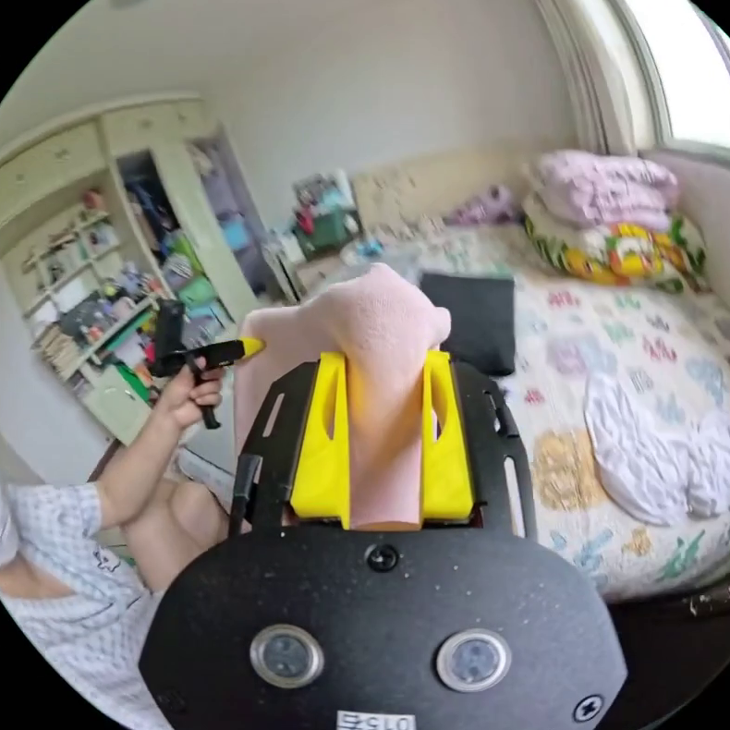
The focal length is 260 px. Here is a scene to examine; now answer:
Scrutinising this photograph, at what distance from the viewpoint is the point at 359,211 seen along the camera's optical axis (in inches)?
74.80

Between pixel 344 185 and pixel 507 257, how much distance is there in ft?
4.97

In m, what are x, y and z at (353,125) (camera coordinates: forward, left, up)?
(1.497, 0.133, 1.851)

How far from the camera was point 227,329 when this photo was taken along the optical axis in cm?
235.0

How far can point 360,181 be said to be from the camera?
5.783ft

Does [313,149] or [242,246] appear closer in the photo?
[313,149]

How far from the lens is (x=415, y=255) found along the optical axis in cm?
133.2

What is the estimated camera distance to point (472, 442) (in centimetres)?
7.3

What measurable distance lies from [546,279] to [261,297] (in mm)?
2680

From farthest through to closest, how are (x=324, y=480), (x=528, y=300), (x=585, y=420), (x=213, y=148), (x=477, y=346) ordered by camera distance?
(x=213, y=148)
(x=528, y=300)
(x=477, y=346)
(x=585, y=420)
(x=324, y=480)

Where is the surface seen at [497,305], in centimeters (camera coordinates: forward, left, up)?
(57.4, -32.5, 14.6)

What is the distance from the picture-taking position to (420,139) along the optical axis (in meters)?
1.44

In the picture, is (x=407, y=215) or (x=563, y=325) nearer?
(x=563, y=325)

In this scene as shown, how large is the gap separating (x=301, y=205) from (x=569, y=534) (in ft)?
8.17

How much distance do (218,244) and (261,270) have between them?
0.67 meters

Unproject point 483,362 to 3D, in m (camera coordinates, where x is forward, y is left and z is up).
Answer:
(0.477, -0.233, 0.003)

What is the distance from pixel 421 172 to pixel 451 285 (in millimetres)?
1530

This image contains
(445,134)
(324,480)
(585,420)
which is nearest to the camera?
(324,480)

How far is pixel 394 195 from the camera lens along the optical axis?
174.4 cm

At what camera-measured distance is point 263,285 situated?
287.0cm

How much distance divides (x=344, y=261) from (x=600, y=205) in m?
1.49

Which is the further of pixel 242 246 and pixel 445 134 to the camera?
pixel 242 246

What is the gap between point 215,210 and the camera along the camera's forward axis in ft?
6.76
